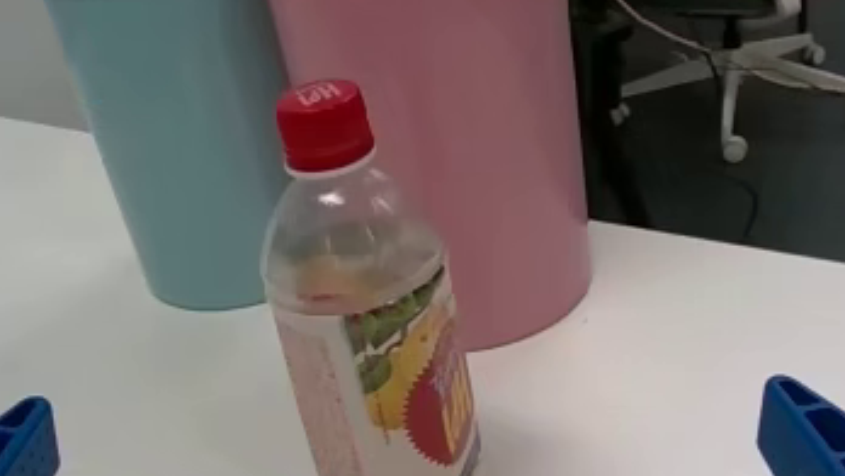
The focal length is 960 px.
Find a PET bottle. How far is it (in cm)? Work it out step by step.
Pixel: (384, 358)
Edge pixels: (287, 366), (456, 319)
Size in the image = sqrt((456 - 287)^2 + (366 - 319)^2) = 175 px
True size: about 6.4 cm
Distance = focal length * true size / size in the image = 960 * 6.4 / 175 = 35.1 cm
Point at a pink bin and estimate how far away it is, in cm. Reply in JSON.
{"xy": [438, 91], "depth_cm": 45.1}
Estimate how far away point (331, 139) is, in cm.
31.6
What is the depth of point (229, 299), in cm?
60.0
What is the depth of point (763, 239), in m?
2.024
